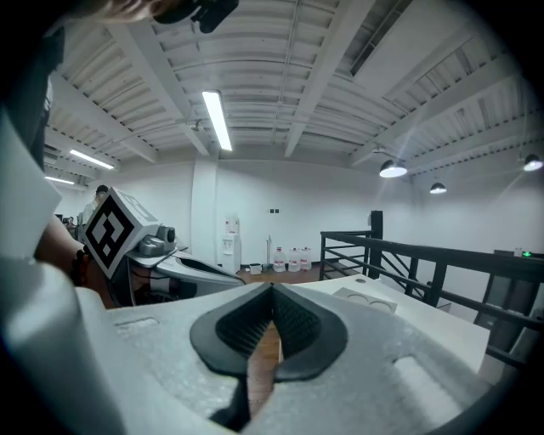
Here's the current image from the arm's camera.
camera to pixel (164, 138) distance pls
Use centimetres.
About 208 cm.
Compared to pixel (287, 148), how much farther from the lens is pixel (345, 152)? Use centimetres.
About 42 cm.
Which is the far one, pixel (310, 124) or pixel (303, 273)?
Pixel (303, 273).
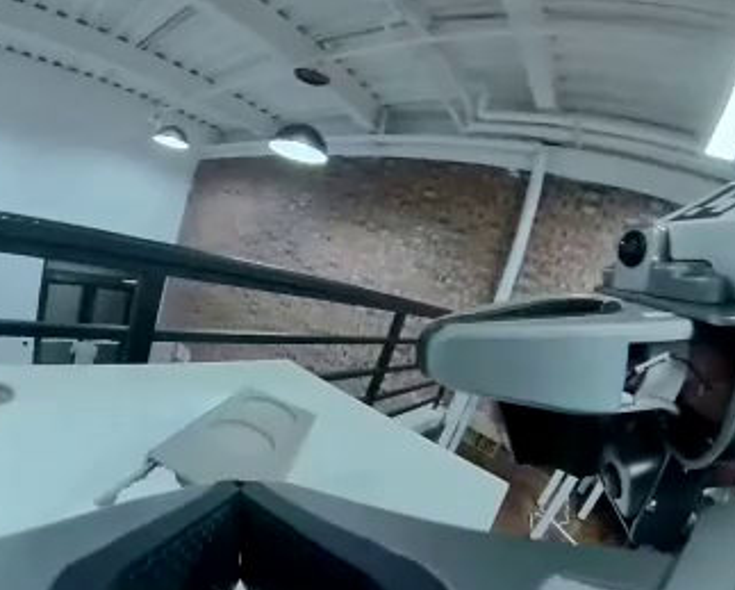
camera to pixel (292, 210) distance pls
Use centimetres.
About 456 cm.
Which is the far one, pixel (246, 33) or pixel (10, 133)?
Pixel (10, 133).
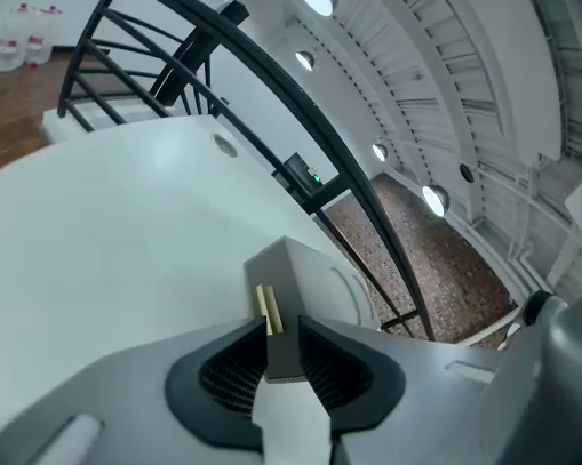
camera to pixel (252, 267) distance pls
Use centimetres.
About 17 cm.
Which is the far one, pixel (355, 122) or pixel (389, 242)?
Pixel (355, 122).
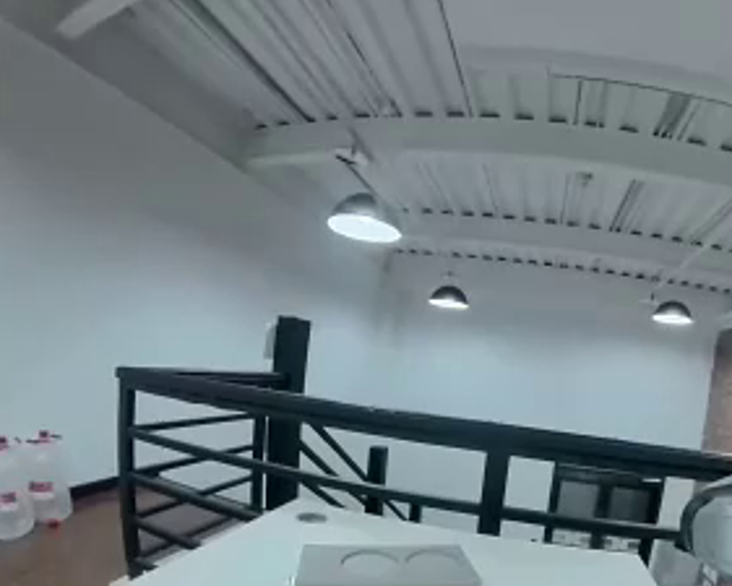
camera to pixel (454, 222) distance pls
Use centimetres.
About 479 cm.
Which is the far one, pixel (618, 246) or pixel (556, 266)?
Pixel (556, 266).
